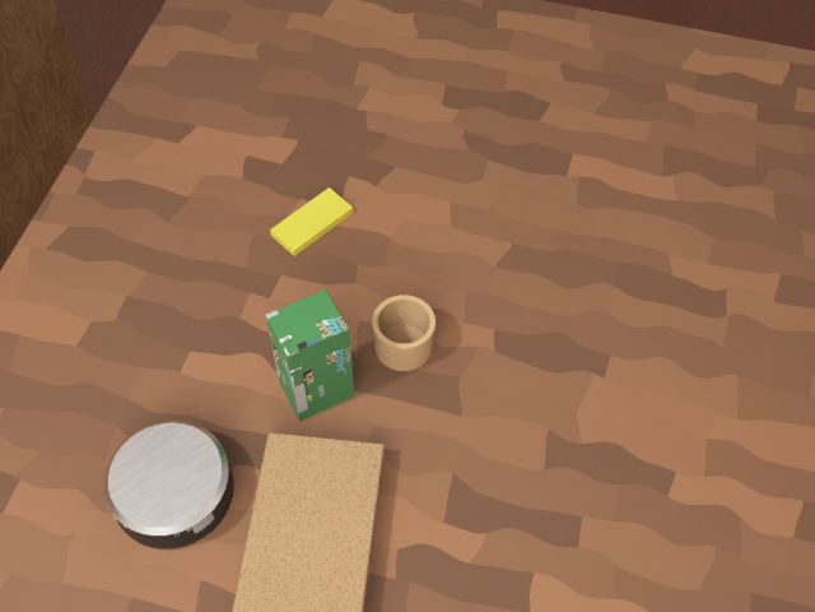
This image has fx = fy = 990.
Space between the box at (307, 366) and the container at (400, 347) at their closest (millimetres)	30
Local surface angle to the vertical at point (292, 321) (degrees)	90
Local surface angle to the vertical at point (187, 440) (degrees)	90
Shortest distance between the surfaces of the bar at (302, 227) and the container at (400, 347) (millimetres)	102
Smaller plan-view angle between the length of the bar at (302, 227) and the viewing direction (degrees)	45
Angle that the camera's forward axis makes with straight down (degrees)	33
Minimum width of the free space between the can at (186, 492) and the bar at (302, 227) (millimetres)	179
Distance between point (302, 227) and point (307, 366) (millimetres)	184
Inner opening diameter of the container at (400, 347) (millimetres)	39
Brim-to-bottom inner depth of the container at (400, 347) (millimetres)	34
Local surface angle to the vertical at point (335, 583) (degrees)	90
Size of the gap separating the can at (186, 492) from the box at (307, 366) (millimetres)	60
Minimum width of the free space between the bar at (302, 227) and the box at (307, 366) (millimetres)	105
